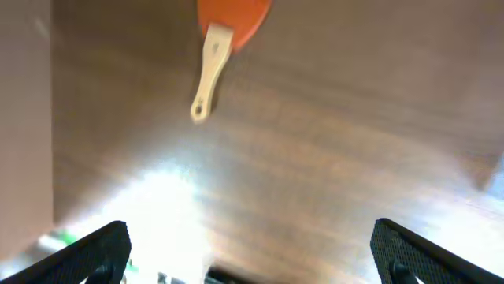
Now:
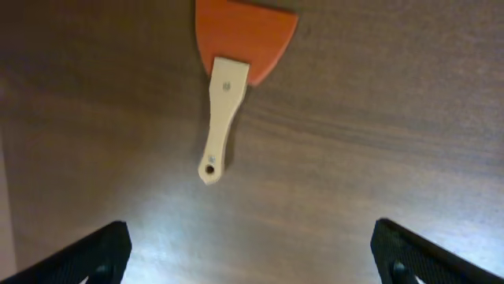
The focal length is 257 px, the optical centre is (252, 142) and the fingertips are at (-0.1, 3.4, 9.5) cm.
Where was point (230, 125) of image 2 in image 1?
[217, 77]
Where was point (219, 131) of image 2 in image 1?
[207, 80]
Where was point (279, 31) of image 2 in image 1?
[257, 6]
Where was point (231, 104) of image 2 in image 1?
[218, 61]
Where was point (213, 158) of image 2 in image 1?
[201, 101]
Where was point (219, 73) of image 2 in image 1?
[211, 35]
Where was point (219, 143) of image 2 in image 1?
[207, 90]
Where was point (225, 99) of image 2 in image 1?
[214, 57]
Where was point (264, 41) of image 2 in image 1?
[246, 13]
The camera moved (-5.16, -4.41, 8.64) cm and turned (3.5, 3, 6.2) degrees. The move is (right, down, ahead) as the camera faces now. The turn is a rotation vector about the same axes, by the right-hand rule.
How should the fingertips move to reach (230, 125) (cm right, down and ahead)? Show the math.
Same point in image 1: (217, 77)
Lens distortion: small
With the camera's turn undone = (217, 77) rotated by (-3.5, -3, -6.2) degrees = (198, 98)
Parallax in x = 198 - 230 = -32 px
Pixels from centre = 198 - 252 = -54 px
Depth = (focal length * move right - pixels from centre * move ahead) / parallax = (257 * (-5.16) - (-54) * 8.64) / (-32) = (-1326.12 - (-466.56)) / (-32) = -859.56 / (-32) = 26.9 cm
Right of the camera = (x - centre x) * depth / focal length = (230 - 252) * 26.9 / 257 = -2.3 cm
Down from the camera = (y - centre y) * depth / focal length = (125 - 142) * 26.9 / 257 = -1.8 cm
From the fingertips = (right, down, depth) - fingertips = (-2.3, -1.8, 26.9) - (-0.1, 3.4, 9.5) = (-2.2, -5.2, 17.4) cm
Would the fingertips close on that exact spot? no
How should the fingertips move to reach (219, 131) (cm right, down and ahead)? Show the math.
Same point in image 1: (207, 80)
Lens distortion: small
With the camera's turn undone = (207, 80) rotated by (-3.5, -3, -6.2) degrees = (188, 102)
Parallax in x = 188 - 219 = -31 px
Pixels from centre = 188 - 252 = -64 px
Depth = (focal length * move right - pixels from centre * move ahead) / parallax = (257 * (-5.16) - (-64) * 8.64) / (-31) = (-1326.12 - (-552.96)) / (-31) = -773.16 / (-31) = 24.9 cm
Right of the camera = (x - centre x) * depth / focal length = (219 - 252) * 24.9 / 257 = -3.2 cm
Down from the camera = (y - centre y) * depth / focal length = (131 - 142) * 24.9 / 257 = -1.1 cm
From the fingertips = (right, down, depth) - fingertips = (-3.2, -1.1, 24.9) - (-0.1, 3.4, 9.5) = (-3.1, -4.5, 15.4) cm
Would the fingertips close on that exact spot? no
